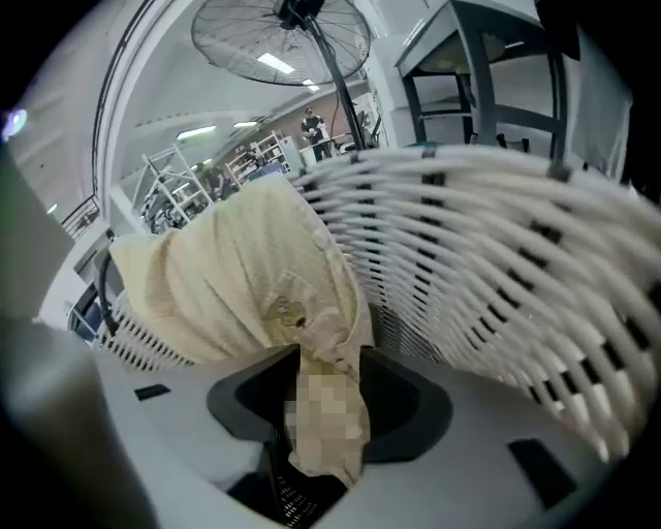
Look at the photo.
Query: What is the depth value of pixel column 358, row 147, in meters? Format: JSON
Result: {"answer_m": 0.496}
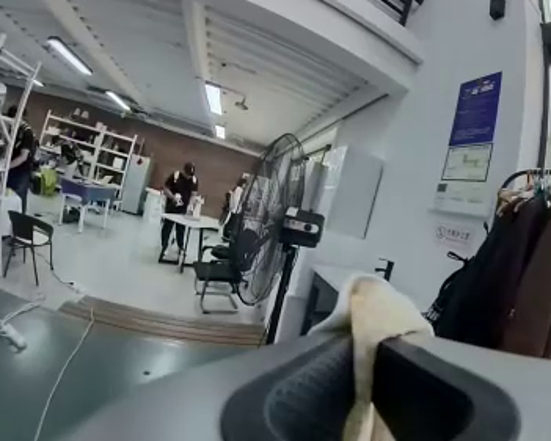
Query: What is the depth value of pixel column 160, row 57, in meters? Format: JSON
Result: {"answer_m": 3.025}
